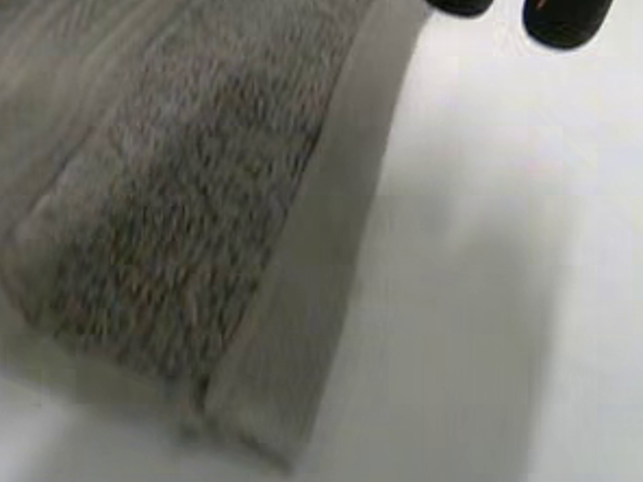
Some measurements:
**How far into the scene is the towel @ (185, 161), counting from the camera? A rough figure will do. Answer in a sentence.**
The camera sees the towel @ (185, 161) at a depth of 7 inches.

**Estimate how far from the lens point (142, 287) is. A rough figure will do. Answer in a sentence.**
The range from the camera to point (142, 287) is 6 inches.

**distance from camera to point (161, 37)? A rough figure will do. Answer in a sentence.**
Point (161, 37) sits 9 inches from the camera.

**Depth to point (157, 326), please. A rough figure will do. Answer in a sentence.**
The z-distance from the camera to point (157, 326) is 6 inches.

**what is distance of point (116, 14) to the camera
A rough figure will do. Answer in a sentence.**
In camera coordinates, point (116, 14) has a depth of 9 inches.

